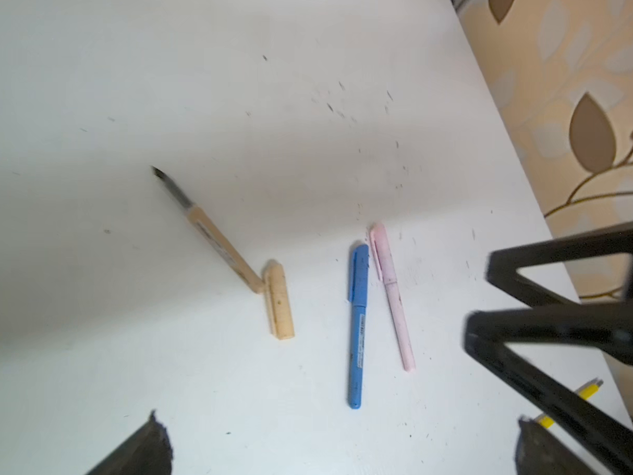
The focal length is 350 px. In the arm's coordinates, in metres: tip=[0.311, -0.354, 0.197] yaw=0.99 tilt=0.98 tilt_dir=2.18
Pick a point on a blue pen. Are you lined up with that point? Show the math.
Blue pen: at (357, 326)
Where the gripper would land, going straight down: (207, 423)
Error right in the picture ≈ 0.114 m
Error up in the picture ≈ 0.070 m
Picture right, in the arm's axes = (cos(yaw), sin(yaw)) = (cos(0.99), sin(0.99)) = (0.549, 0.836)
Picture up, in the arm's axes = (-sin(yaw), cos(yaw)) = (-0.836, 0.549)
Move = error right × picture right + error up × picture up = 0.114 × (0.549, 0.836) + 0.070 × (-0.836, 0.549) = (0.004, 0.134) m
New position = tip + move = (0.311, -0.354) + (0.004, 0.134) = (0.315, -0.220) m
Distance to move = √(0.004² + 0.134²) = 0.134 m
Lined up (within 0.02 m)? 0.134 ≥ 0.02, so no
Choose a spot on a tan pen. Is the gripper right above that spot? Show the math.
Tan pen: at (218, 245)
Where the gripper would land, going straight down: (207, 423)
Error right in the picture ≈ -0.011 m (as if seen from straight overhead; perspective puts the point's pixel right of the landing spot)
Error up in the picture ≈ 0.119 m
Picture right, in the arm's axes = (cos(yaw), sin(yaw)) = (cos(0.99), sin(0.99)) = (0.549, 0.836)
Picture up, in the arm's axes = (-sin(yaw), cos(yaw)) = (-0.836, 0.549)
Move = error right × picture right + error up × picture up = -0.011 × (0.549, 0.836) + 0.119 × (-0.836, 0.549) = (-0.106, 0.056) m
New position = tip + move = (0.311, -0.354) + (-0.106, 0.056) = (0.205, -0.298) m
Distance to move = √((-0.106)² + 0.056²) = 0.120 m
Lined up (within 0.02 m)? 0.120 ≥ 0.02, so no
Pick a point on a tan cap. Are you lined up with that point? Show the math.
Tan cap: at (279, 303)
Where the gripper would land, going straight down: (207, 423)
Error right in the picture ≈ 0.041 m
Error up in the picture ≈ 0.081 m
Picture right, in the arm's axes = (cos(yaw), sin(yaw)) = (cos(0.99), sin(0.99)) = (0.549, 0.836)
Picture up, in the arm's axes = (-sin(yaw), cos(yaw)) = (-0.836, 0.549)
Move = error right × picture right + error up × picture up = 0.041 × (0.549, 0.836) + 0.081 × (-0.836, 0.549) = (-0.045, 0.079) m
New position = tip + move = (0.311, -0.354) + (-0.045, 0.079) = (0.266, -0.275) m
Distance to move = √((-0.045)² + 0.079²) = 0.091 m
Lined up (within 0.02 m)? 0.091 ≥ 0.02, so no
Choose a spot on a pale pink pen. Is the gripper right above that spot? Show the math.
Pale pink pen: at (392, 294)
Where the gripper would land, going straight down: (207, 423)
Error right in the picture ≈ 0.155 m
Error up in the picture ≈ 0.103 m
Picture right, in the arm's axes = (cos(yaw), sin(yaw)) = (cos(0.99), sin(0.99)) = (0.549, 0.836)
Picture up, in the arm's axes = (-sin(yaw), cos(yaw)) = (-0.836, 0.549)
Move = error right × picture right + error up × picture up = 0.155 × (0.549, 0.836) + 0.103 × (-0.836, 0.549) = (-0.001, 0.186) m
New position = tip + move = (0.311, -0.354) + (-0.001, 0.186) = (0.310, -0.168) m
Distance to move = √((-0.001)² + 0.186²) = 0.186 m
Lined up (within 0.02 m)? 0.186 ≥ 0.02, so no
